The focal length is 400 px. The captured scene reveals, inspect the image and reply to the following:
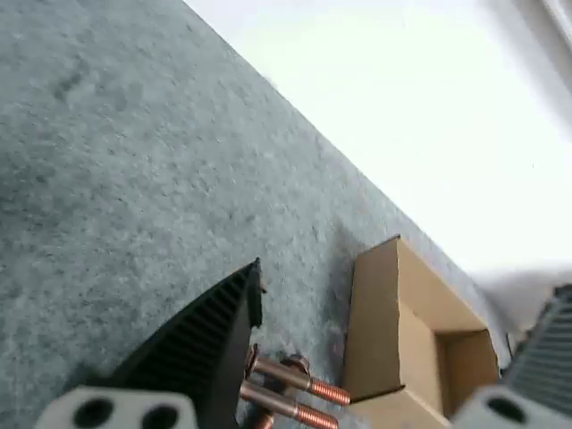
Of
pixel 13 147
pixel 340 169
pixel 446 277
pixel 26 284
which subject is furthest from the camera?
pixel 446 277

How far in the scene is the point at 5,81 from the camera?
0.737 feet

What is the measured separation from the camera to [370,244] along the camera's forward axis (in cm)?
42.2

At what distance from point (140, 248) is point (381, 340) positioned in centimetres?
17.7

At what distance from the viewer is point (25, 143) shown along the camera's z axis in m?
0.21

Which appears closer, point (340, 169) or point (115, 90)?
point (115, 90)

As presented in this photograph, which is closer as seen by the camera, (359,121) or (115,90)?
(115,90)

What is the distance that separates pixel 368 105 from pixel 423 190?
0.14 metres

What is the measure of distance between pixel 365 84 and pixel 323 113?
2.27 inches

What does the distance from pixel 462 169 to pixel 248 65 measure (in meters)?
0.28

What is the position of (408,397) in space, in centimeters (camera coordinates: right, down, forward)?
(7.6, 11.2, 25.0)

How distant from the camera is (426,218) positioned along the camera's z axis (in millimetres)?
550

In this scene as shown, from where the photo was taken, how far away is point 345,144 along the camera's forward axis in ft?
1.62

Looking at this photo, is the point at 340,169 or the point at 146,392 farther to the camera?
the point at 340,169

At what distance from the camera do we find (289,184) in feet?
1.21

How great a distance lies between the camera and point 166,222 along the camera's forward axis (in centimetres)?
25.2

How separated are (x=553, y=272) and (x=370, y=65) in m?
0.41

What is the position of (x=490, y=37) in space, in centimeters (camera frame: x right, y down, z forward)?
(20.0, -17.4, 39.6)

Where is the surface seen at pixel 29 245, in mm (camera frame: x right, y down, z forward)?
(-121, 14, 190)

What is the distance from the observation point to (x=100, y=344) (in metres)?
0.19

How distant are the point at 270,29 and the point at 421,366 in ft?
1.19

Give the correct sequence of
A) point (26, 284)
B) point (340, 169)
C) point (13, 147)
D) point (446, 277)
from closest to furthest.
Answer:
point (26, 284) → point (13, 147) → point (340, 169) → point (446, 277)

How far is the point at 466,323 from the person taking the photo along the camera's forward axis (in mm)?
412
